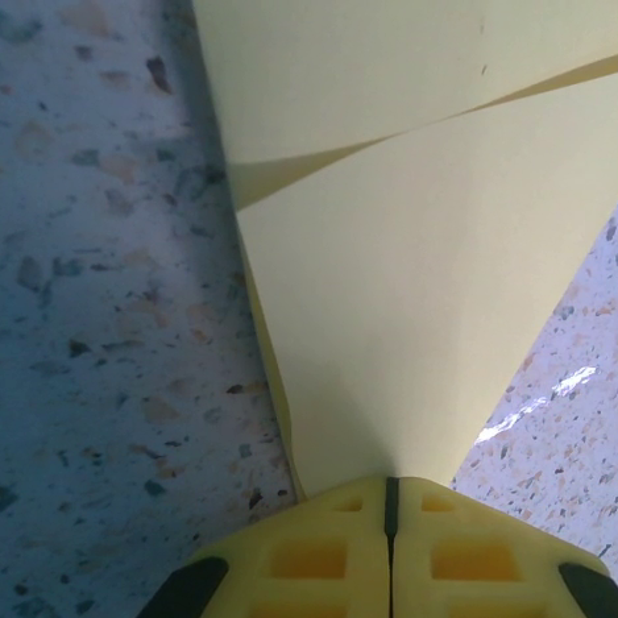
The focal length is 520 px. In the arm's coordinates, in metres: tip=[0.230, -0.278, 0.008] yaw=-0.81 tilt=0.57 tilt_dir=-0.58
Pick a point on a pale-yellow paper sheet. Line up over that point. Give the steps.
Pale-yellow paper sheet: at (432, 154)
Spot straight below the gripper: (387, 498)
Gap right in the image ≈ 0.006 m
Gap up in the image ≈ 0.060 m
Image right, in the arm's axes = (cos(yaw), sin(yaw)) = (cos(-0.81), sin(-0.81)) = (0.689, -0.724)
Image up, in the arm's axes = (-sin(yaw), cos(yaw)) = (0.724, 0.689)
Move = gap right * image right + gap up * image up = 0.006 * (0.689, -0.724) + 0.060 * (0.724, 0.689) = (0.048, 0.037) m
New position = tip + move = (0.230, -0.278) + (0.048, 0.037) = (0.278, -0.241) m
Distance to move = sqrt(0.048^2 + 0.037^2) = 0.061 m
Lined up to begin with (within 0.02 m)? 0.061 >= 0.02, so no
